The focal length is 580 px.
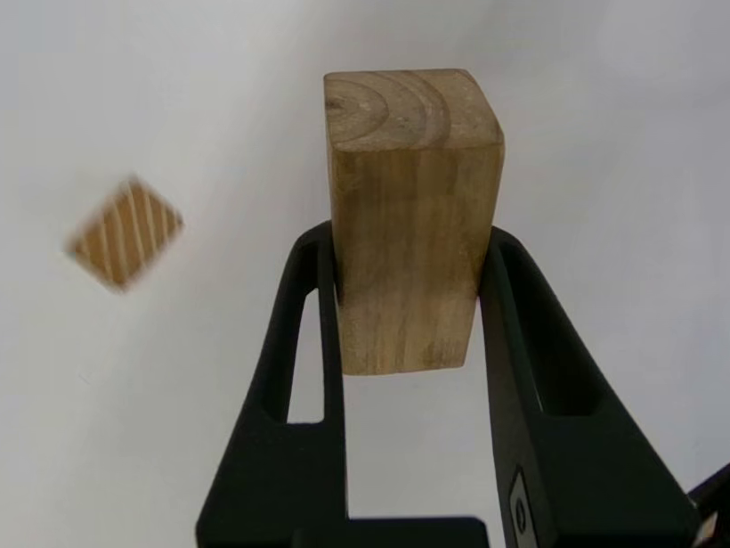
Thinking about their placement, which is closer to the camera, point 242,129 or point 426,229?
point 426,229

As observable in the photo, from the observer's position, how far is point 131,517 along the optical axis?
32.2cm

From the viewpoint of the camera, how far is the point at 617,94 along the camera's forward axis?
19.3 cm

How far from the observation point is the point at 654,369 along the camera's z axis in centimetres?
25.5

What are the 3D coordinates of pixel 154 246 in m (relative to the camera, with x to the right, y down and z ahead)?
(-0.082, -0.011, 0.224)

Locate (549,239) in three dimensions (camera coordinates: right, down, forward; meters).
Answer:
(0.072, -0.014, 0.223)

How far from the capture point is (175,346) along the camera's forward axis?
0.841 feet

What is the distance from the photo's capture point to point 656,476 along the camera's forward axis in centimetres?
6.7

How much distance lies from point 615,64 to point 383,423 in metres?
0.183

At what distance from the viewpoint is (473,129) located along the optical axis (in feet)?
0.314

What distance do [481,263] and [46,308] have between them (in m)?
0.211

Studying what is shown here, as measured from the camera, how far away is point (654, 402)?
0.266 meters

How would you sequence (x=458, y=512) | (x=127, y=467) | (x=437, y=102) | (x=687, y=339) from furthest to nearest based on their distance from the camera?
(x=458, y=512), (x=127, y=467), (x=687, y=339), (x=437, y=102)

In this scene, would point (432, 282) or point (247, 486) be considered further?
point (432, 282)

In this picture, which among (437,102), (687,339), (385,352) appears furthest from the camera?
(687,339)

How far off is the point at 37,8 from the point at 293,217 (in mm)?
108

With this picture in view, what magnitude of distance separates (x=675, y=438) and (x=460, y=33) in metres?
0.220

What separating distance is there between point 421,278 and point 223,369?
0.175 m

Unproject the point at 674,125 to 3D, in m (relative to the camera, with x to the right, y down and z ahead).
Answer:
(0.108, -0.052, 0.198)

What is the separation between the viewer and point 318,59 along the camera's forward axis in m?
0.190

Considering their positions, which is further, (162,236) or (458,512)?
(458,512)

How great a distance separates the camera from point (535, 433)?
2.89 inches

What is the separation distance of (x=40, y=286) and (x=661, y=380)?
0.901 ft
